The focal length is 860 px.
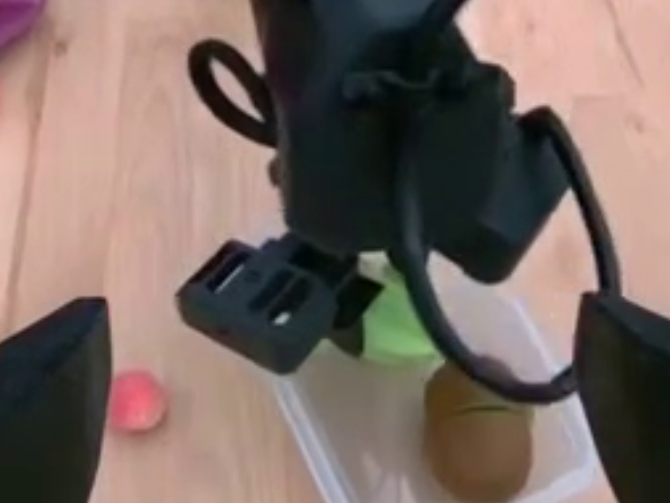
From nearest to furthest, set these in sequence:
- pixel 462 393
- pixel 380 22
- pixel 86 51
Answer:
pixel 380 22 → pixel 462 393 → pixel 86 51

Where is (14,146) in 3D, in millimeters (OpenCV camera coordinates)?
(-192, -62, 495)

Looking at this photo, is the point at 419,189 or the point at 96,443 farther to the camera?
the point at 419,189

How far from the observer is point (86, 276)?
0.457 meters

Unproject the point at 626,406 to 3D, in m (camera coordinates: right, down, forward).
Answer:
(0.031, 0.016, 0.097)

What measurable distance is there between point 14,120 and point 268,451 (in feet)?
0.835

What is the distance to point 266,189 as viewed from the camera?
19.39 inches

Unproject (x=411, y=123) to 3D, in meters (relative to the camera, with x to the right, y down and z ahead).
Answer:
(0.019, -0.033, 0.219)

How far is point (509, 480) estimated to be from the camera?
390 mm

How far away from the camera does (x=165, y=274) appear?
46.2 cm

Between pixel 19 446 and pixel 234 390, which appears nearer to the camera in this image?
pixel 19 446

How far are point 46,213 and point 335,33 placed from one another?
31.1 cm

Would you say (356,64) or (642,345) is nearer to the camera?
(642,345)

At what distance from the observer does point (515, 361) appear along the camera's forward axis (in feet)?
1.477

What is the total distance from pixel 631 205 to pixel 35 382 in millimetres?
470

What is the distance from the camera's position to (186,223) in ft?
1.568

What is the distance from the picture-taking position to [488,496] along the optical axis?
39.6 centimetres

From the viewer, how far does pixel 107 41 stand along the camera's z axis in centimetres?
54.1

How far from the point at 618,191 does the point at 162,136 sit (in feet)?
0.877

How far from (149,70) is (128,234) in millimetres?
121

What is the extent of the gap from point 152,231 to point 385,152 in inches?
10.74

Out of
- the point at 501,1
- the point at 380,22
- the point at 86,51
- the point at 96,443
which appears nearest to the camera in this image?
the point at 96,443

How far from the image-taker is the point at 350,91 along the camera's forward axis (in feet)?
0.691
